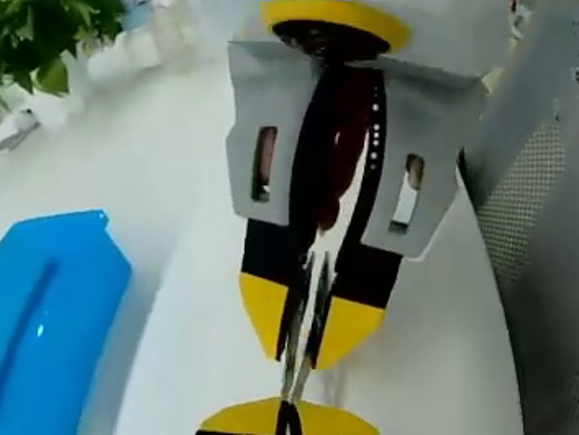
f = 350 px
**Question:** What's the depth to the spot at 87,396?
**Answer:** 0.166 meters

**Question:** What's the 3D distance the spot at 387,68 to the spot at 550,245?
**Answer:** 0.168 meters

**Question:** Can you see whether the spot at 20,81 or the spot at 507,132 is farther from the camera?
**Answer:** the spot at 20,81

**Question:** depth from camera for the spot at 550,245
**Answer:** 0.172 meters

